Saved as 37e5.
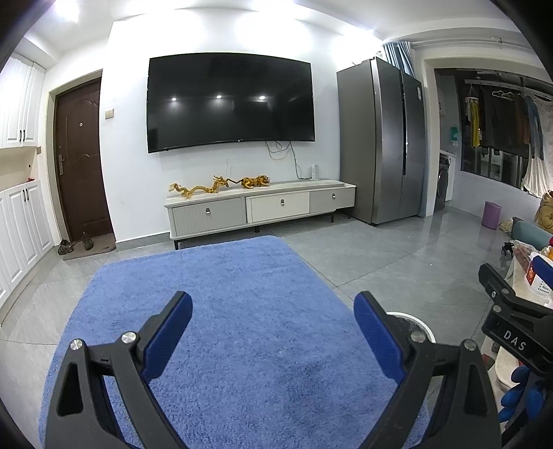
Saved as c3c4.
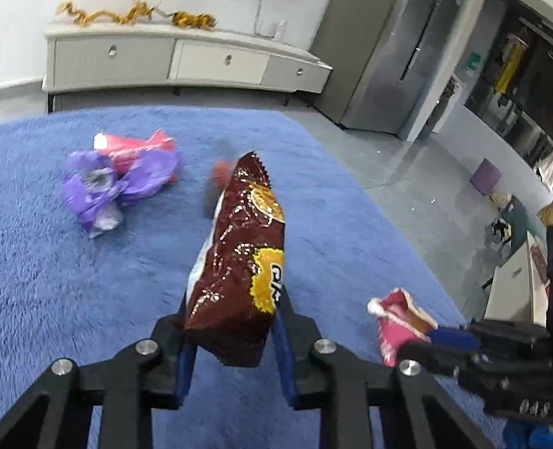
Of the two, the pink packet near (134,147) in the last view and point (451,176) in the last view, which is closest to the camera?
pink packet near (134,147) in the last view
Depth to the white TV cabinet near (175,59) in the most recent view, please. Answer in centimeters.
117
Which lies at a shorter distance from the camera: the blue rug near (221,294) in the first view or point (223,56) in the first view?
blue rug near (221,294) in the first view
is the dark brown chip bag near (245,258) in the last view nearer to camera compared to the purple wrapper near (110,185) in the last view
Yes
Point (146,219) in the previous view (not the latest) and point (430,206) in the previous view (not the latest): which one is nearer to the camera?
point (146,219) in the previous view (not the latest)
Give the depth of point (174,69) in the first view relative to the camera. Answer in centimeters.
121
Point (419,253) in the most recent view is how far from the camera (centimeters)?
121
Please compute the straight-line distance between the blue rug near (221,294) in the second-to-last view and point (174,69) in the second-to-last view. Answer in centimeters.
181
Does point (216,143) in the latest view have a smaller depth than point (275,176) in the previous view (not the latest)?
Yes
